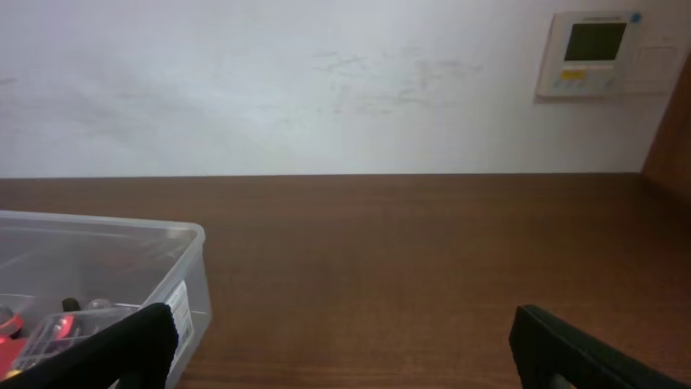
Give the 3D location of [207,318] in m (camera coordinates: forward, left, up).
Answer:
(0.333, 0.128, -0.119)

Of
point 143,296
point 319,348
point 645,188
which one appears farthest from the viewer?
point 645,188

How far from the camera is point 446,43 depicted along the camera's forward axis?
544 millimetres

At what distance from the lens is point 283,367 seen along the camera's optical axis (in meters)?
0.293

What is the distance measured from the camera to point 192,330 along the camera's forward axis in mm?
294

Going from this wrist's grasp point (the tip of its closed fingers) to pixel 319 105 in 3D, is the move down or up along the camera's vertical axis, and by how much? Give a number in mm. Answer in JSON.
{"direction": "up", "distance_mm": 182}

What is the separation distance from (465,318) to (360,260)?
134 mm

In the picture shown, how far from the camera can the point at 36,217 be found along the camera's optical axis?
33.2cm

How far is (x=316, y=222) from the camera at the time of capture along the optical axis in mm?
500

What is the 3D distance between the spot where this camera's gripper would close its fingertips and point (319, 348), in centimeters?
24.0

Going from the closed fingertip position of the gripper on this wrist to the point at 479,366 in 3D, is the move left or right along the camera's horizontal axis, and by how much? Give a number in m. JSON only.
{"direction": "right", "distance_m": 0.116}

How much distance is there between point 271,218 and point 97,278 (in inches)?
8.58

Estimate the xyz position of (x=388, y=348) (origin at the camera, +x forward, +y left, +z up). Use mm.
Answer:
(310, -41, -138)

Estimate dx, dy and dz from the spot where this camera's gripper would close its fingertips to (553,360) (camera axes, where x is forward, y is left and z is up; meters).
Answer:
(-0.019, -0.047, -0.002)

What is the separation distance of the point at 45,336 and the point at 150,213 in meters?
0.249

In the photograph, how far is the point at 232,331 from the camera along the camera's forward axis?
32.8cm

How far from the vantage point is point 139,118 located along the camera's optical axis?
59.5 cm

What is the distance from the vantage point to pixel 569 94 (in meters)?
0.573

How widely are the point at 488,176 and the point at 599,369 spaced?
61.4 centimetres

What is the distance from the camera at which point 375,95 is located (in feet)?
1.904

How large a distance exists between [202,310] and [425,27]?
1.610ft

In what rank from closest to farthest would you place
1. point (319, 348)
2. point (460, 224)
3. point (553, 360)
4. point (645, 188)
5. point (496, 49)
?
point (553, 360), point (319, 348), point (460, 224), point (496, 49), point (645, 188)

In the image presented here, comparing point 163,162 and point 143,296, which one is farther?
point 163,162

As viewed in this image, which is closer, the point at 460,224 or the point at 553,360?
the point at 553,360

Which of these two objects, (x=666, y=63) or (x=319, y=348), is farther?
(x=666, y=63)

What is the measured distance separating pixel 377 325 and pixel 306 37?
1.410 ft

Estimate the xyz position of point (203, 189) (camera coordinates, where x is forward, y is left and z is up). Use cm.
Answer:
(59.0, 23.4, 0.6)
